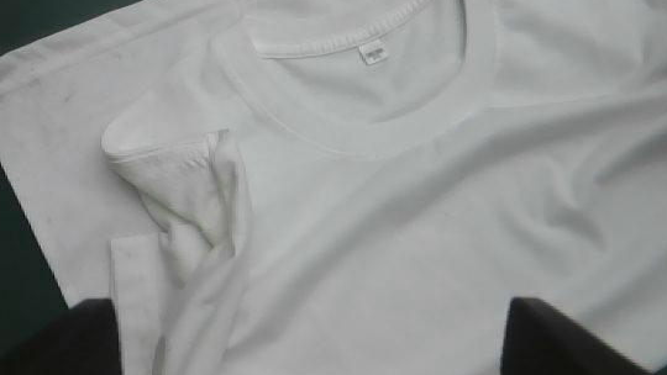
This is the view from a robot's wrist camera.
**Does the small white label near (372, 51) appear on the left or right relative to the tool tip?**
right

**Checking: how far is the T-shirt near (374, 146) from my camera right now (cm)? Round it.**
38

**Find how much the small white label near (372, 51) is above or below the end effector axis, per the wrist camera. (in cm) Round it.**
up: 1

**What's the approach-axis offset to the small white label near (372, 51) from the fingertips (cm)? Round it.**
29

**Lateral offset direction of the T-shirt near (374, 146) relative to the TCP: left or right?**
right

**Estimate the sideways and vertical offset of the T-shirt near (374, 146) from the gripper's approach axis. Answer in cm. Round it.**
right: 4 / down: 4

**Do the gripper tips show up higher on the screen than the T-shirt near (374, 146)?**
no

